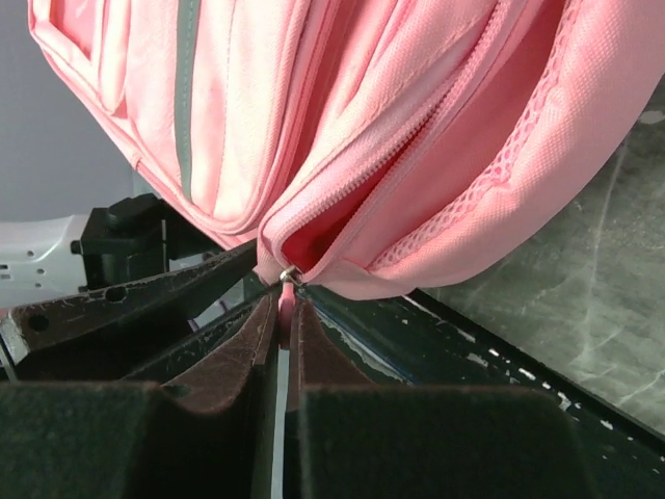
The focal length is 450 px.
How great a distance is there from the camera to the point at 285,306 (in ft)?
0.43

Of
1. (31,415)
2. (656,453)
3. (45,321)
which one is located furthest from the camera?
(656,453)

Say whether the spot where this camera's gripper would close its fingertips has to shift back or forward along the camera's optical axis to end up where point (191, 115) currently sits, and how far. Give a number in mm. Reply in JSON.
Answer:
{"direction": "forward", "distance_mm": 70}

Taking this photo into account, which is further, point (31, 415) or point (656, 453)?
point (656, 453)

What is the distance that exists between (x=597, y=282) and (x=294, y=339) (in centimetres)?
18.0

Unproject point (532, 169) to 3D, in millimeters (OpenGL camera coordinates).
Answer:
(48, 19, -111)

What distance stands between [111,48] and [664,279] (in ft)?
1.02

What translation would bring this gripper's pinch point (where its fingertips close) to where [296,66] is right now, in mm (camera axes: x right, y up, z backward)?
(3, 80, -2)

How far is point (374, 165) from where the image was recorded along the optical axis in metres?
0.13

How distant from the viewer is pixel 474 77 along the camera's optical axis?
0.12 m

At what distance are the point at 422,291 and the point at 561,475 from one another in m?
0.28

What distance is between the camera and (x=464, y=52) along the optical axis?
113mm

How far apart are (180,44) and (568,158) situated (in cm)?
18.2

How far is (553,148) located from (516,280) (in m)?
0.16

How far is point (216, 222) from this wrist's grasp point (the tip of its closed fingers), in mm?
92

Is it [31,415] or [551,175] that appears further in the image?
[551,175]

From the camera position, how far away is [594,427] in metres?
0.24

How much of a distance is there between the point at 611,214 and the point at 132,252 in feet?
1.17

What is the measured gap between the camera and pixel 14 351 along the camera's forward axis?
0.19 m

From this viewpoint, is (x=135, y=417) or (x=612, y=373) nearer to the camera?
(x=135, y=417)

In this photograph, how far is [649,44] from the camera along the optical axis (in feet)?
0.32

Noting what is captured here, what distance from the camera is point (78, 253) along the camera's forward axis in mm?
379

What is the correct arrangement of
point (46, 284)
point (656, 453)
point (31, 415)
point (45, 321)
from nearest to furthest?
1. point (31, 415)
2. point (45, 321)
3. point (656, 453)
4. point (46, 284)

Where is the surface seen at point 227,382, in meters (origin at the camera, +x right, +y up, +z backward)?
(-0.018, -0.023, -0.077)

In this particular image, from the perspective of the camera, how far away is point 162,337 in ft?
0.71

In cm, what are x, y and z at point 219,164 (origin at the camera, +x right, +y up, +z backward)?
(-5.5, 4.1, -21.6)

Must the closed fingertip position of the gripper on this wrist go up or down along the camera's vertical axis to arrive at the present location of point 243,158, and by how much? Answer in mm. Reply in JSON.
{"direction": "up", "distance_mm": 57}
